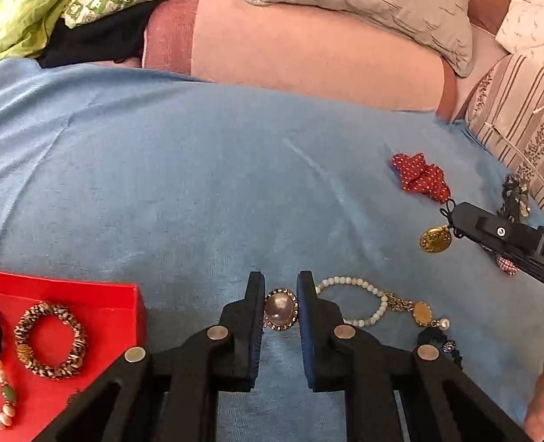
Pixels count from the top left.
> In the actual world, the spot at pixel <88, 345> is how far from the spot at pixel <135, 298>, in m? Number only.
0.056
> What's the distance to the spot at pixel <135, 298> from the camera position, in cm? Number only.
14.0
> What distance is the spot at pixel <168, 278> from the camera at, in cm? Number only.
19.0
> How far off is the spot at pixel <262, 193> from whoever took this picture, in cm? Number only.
27.2
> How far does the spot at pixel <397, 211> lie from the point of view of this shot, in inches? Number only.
12.0
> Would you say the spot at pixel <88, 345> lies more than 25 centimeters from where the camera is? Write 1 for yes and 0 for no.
0
